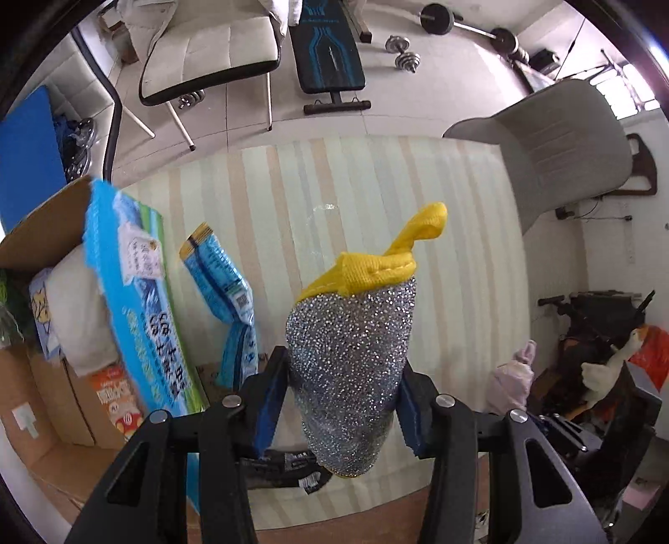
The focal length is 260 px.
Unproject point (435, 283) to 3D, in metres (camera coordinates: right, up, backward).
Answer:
(0.104, 0.000, -0.261)

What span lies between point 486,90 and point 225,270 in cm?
188.3

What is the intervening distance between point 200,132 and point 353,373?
1.133 meters

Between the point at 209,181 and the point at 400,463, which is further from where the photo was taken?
the point at 400,463

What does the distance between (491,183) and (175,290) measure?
383 mm

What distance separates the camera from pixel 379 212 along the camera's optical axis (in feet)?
0.798

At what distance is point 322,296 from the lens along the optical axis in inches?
3.40

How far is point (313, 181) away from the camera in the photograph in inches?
8.96

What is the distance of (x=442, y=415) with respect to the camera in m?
0.073

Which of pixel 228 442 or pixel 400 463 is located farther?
pixel 400 463

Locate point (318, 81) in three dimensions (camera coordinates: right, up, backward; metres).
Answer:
(-0.076, 0.816, -0.807)

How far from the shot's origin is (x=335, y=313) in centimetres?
8.2

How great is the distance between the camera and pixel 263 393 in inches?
3.30

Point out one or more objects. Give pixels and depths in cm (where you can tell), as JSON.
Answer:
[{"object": "blue milk carton box", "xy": [138, 310], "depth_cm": 12.6}, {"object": "open cardboard box", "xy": [50, 377]}, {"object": "silver glittery scrubbing mitt", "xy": [351, 368], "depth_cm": 8.3}, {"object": "blue packet", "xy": [226, 272], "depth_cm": 19.0}, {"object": "striped table", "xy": [259, 197], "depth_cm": 21.8}, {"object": "black pouch", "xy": [289, 469], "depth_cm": 21.5}]

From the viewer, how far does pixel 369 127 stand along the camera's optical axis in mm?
959

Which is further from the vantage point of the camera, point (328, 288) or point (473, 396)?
point (473, 396)

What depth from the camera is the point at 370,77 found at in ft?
3.096

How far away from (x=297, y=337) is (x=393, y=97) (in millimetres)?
1295
